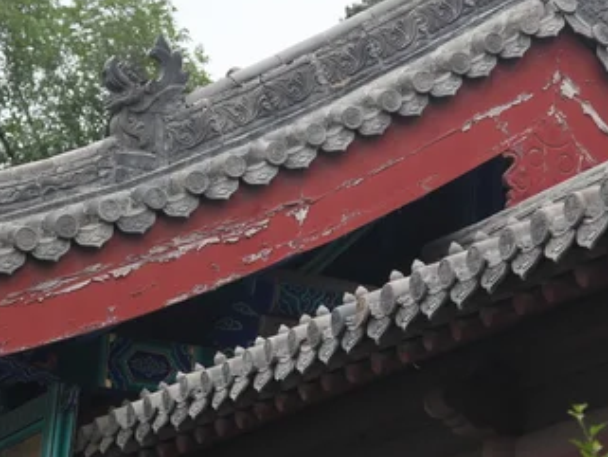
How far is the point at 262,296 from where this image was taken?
10473mm

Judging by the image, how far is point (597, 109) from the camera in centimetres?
1047

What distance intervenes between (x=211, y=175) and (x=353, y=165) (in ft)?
2.60

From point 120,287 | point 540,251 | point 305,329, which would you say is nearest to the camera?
point 540,251

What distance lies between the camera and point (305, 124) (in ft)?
33.1

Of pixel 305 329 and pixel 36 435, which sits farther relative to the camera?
pixel 36 435

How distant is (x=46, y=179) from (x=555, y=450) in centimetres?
353

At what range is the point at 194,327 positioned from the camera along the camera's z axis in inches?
407

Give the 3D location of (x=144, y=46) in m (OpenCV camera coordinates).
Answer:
(-2.46, -2.82, 28.03)

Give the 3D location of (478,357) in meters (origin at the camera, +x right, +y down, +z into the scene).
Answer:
(0.71, 0.53, 7.48)

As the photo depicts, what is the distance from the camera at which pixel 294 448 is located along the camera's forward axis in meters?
8.92

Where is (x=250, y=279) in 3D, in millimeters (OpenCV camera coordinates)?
(-303, 293, 10405)

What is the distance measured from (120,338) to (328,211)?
134 cm

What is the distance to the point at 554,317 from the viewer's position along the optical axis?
23.8 feet

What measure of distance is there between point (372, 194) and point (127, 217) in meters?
1.36

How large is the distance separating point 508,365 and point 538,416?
24 centimetres

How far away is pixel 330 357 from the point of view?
25.0 feet

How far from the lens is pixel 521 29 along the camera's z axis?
400 inches

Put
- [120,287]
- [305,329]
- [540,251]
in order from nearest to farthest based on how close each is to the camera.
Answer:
1. [540,251]
2. [305,329]
3. [120,287]

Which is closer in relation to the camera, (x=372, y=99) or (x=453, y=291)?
(x=453, y=291)

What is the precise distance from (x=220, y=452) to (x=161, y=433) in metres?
0.77

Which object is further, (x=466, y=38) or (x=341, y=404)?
(x=466, y=38)

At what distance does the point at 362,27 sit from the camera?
10.5 metres
